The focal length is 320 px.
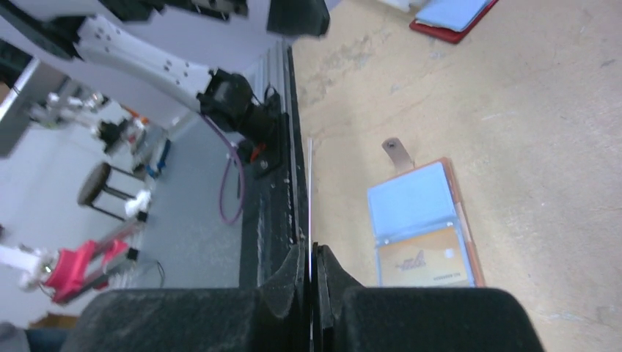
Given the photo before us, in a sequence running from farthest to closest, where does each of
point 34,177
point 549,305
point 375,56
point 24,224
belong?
1. point 34,177
2. point 24,224
3. point 375,56
4. point 549,305

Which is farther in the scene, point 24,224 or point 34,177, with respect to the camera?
point 34,177

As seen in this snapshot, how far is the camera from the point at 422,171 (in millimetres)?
358

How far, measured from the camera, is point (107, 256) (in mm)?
874

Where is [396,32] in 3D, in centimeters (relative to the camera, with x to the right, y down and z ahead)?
(13.1, -24.1, 51.9)

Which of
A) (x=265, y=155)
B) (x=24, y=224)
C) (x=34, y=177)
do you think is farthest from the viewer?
(x=34, y=177)

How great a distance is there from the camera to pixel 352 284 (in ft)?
0.292

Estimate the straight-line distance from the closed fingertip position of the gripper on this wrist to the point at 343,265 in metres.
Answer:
0.260

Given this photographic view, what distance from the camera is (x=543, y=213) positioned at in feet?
0.913

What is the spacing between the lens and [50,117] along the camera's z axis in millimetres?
1121

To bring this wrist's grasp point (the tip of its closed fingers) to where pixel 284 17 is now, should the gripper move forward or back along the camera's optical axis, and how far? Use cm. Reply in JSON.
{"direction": "forward", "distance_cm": 8.2}

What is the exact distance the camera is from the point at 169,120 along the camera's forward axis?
43.36 inches

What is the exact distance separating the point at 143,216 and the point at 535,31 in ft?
2.983

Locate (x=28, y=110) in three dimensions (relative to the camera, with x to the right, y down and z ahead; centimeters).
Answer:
(-98.7, -23.8, 107.9)

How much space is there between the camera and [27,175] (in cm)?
238.5

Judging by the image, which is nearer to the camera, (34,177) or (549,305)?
(549,305)

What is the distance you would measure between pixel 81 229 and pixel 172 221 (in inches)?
90.10

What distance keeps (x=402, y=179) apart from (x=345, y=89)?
0.776ft

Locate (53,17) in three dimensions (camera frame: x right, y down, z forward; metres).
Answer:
(-0.366, -0.224, 0.437)

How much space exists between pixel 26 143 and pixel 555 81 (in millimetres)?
3355

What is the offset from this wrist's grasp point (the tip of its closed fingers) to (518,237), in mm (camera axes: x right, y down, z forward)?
(183, 16, 137)

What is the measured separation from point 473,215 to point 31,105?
138.7 cm

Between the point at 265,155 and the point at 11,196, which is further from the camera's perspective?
the point at 11,196

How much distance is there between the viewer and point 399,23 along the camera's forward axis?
1.722 feet

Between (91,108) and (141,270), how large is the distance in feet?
3.851

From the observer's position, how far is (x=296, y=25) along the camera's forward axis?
0.720ft

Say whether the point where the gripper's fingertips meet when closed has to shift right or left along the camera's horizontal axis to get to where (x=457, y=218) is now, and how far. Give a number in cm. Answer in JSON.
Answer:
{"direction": "right", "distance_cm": 14.3}
